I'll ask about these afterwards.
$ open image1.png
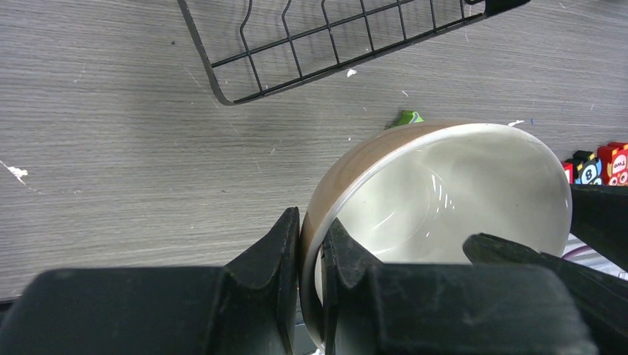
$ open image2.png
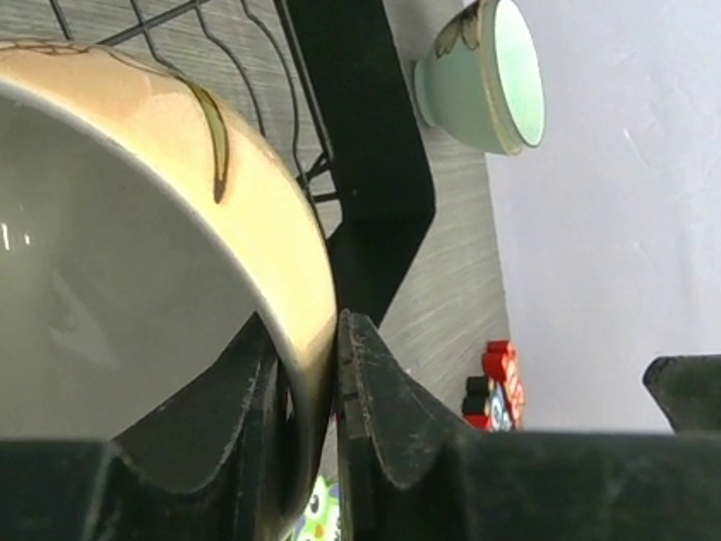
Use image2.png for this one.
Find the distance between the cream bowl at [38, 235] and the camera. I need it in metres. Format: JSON {"answer_m": 0.163}
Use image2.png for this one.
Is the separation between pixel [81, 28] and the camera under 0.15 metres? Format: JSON {"answer": false}
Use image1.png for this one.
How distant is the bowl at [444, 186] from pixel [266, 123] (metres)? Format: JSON {"answer_m": 0.173}
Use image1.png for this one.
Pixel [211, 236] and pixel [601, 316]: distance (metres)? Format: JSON {"answer_m": 0.269}
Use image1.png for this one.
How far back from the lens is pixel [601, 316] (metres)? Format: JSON {"answer_m": 0.087}
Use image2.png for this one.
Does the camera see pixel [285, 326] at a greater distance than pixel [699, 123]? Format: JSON {"answer": false}
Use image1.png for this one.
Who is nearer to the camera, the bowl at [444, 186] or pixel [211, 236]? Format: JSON {"answer": "bowl at [444, 186]"}
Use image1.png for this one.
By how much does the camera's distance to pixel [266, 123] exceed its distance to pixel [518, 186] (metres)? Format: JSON {"answer_m": 0.149}
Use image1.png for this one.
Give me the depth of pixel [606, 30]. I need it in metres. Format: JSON {"answer_m": 0.412}
